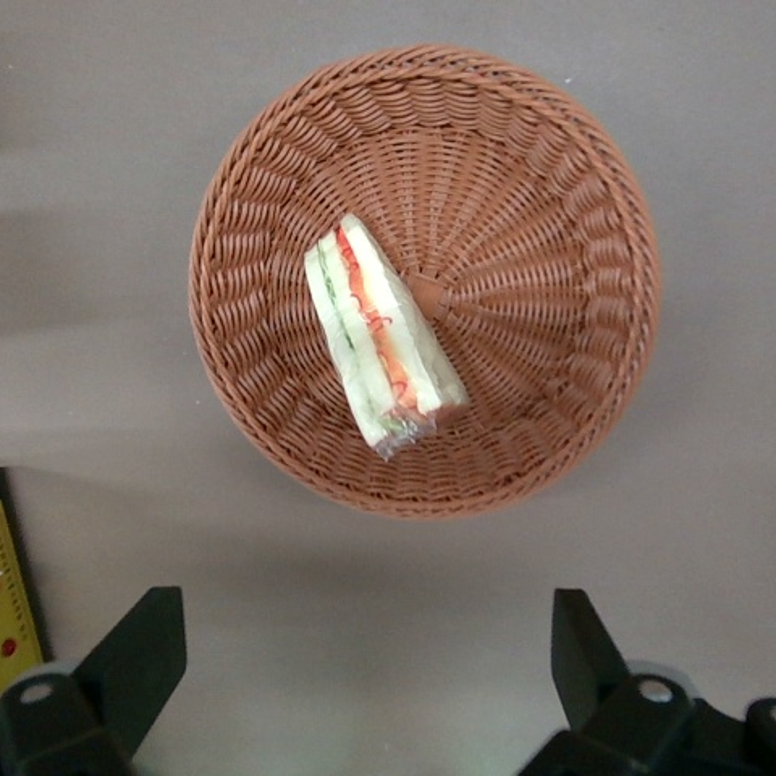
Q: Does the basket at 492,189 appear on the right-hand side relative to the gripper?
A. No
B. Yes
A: B. Yes
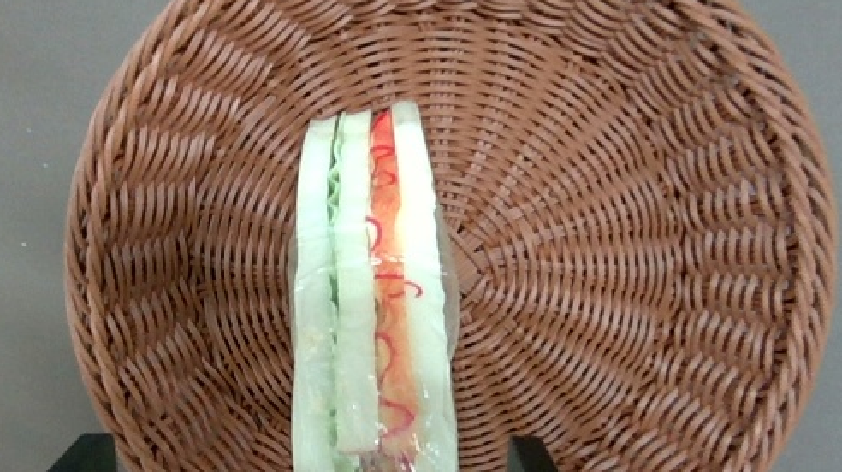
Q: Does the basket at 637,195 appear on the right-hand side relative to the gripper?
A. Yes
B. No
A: A. Yes
